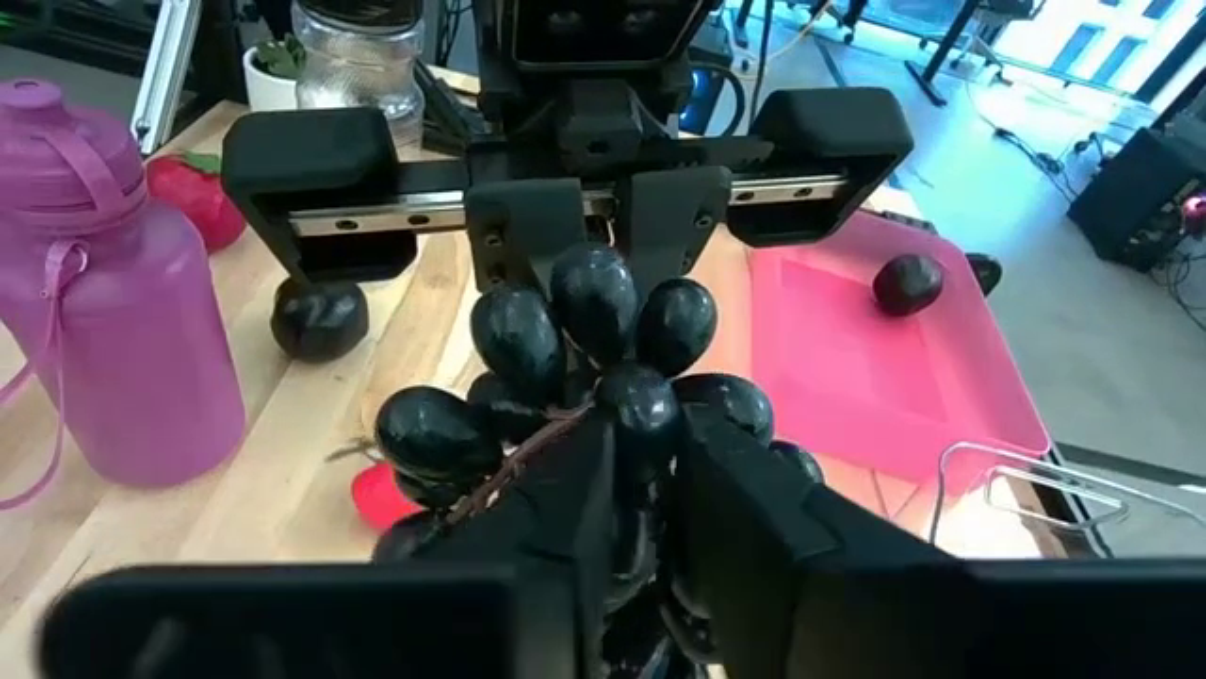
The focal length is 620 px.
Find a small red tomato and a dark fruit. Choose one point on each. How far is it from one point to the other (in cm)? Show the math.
Small red tomato: at (181, 176), depth ≈ 39.5 cm
Dark fruit: at (907, 285), depth ≈ 54.7 cm
Difference in the image plane ≈ 55.0 cm
Depth difference = 54.7 - 39.5 = 15.2 cm
Straight-line distance = sqrt(difference in the image plane^2 + depth difference^2) = sqrt(55.0^2 + 15.2^2) = 57.1 cm
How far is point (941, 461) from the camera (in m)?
0.408
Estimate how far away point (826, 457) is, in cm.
43.3
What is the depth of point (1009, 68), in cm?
446.0
